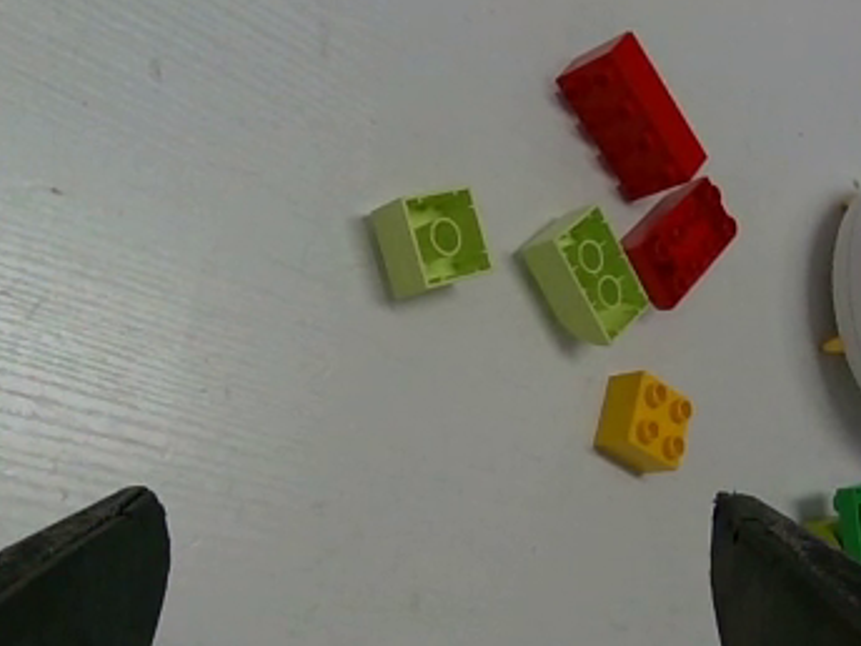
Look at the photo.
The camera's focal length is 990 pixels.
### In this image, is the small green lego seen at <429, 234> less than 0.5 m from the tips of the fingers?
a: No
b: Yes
b: Yes

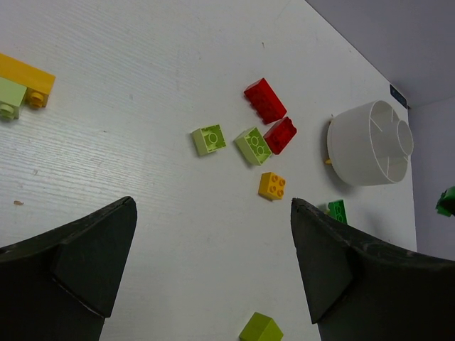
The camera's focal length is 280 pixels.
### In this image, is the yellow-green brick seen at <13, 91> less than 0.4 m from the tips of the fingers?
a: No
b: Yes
b: Yes

